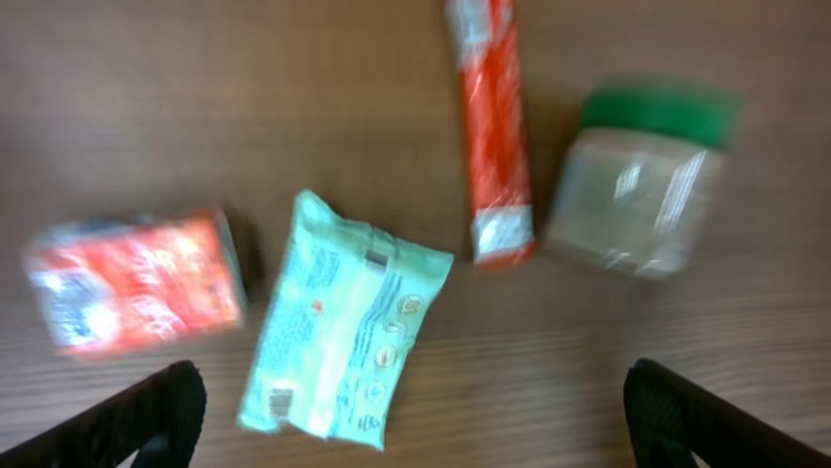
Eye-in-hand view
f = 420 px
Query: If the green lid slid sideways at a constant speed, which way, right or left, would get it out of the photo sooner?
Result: Right
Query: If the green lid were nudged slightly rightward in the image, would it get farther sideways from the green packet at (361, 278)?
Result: Yes
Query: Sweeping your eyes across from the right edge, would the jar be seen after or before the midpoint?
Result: Before
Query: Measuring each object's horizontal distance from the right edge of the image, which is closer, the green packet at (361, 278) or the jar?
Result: The jar
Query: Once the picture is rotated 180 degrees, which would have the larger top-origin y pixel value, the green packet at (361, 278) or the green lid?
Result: The green lid
